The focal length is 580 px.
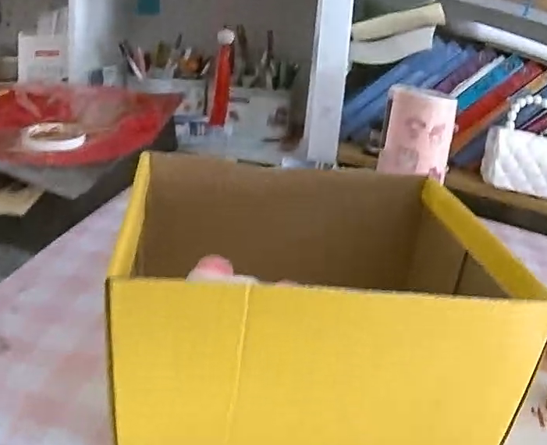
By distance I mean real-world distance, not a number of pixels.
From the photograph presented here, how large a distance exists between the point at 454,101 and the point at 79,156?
17.38 inches

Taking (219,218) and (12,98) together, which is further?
(12,98)

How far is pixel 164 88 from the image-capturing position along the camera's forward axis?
3.122ft

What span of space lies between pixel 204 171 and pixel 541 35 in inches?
25.78

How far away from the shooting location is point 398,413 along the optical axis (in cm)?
30.2

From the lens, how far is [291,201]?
0.47 metres

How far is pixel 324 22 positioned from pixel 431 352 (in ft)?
1.85

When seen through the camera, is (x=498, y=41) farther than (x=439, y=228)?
Yes

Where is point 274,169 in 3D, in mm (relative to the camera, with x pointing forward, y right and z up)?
(461, 1, 43)

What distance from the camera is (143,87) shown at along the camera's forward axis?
966 mm

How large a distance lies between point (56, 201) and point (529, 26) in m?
0.73

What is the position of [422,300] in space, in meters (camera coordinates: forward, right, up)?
(0.274, 0.072, -0.036)

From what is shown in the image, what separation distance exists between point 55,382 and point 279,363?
0.17 m

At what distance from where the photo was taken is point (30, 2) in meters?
1.11

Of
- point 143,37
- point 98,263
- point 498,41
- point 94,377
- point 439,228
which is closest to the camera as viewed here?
point 94,377

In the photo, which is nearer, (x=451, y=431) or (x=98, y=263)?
(x=451, y=431)

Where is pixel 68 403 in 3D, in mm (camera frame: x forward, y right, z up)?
(334, -128, -111)

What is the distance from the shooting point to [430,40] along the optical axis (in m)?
0.77

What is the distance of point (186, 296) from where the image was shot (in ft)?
0.85

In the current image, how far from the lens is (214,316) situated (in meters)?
0.27

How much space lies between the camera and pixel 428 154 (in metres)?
0.67

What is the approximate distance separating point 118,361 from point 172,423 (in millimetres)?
48

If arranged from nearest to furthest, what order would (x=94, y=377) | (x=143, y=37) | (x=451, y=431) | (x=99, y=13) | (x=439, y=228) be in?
1. (x=451, y=431)
2. (x=94, y=377)
3. (x=439, y=228)
4. (x=99, y=13)
5. (x=143, y=37)
